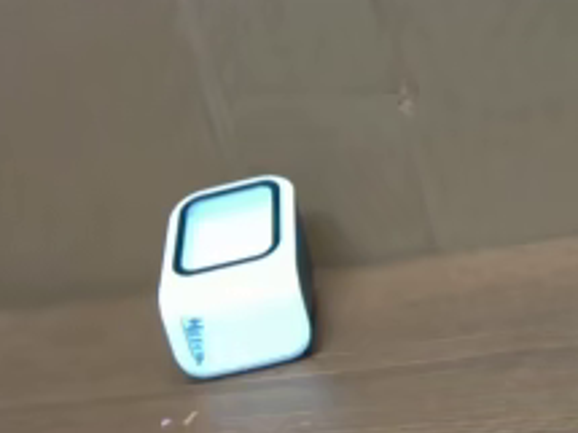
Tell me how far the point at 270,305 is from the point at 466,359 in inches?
4.91

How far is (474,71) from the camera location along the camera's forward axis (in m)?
0.59

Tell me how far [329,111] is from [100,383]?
0.25 meters

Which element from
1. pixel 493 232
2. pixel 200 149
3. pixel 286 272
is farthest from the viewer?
pixel 200 149

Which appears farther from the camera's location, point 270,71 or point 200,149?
point 200,149

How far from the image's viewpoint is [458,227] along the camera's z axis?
633mm

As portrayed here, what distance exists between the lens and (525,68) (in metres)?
0.57

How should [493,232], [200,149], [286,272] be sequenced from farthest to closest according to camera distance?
[200,149] > [493,232] > [286,272]

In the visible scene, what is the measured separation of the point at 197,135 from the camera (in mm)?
682

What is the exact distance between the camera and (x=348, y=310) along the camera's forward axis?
59.3 cm

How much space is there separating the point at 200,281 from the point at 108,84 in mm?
212

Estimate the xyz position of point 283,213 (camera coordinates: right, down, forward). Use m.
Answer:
(-0.001, -0.001, 0.578)

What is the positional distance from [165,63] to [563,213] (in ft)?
1.01

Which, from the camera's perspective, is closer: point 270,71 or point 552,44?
point 552,44

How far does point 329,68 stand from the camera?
2.043 ft

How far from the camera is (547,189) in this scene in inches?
23.57

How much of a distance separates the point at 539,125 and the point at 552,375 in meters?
0.20

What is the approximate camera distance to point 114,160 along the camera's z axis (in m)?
0.72

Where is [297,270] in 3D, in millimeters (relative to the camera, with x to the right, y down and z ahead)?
(7, 34, 541)

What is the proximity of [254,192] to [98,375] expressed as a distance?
0.17 m

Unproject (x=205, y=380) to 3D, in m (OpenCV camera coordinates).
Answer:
(-0.051, 0.105, 0.560)

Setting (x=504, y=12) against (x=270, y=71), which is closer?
(x=504, y=12)

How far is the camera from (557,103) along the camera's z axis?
574 millimetres
